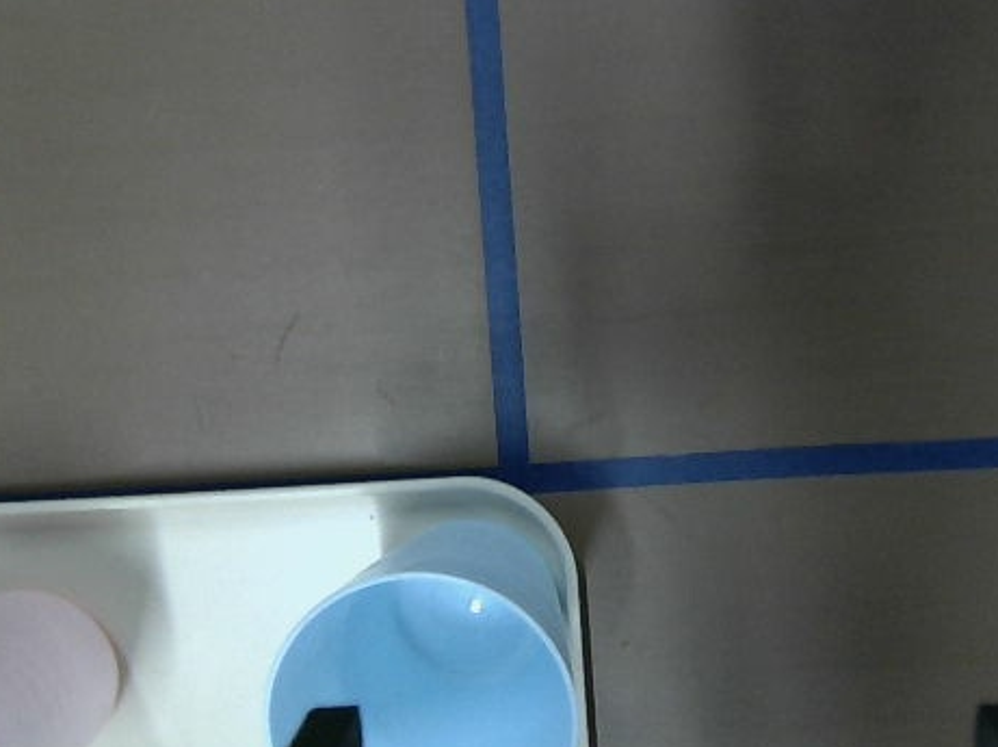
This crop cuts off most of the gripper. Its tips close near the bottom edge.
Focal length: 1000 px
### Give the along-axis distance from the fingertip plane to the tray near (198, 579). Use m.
That'd be 0.162 metres.

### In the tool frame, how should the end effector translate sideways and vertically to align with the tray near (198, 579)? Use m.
You'd move 0.144 metres left and 0.030 metres down.

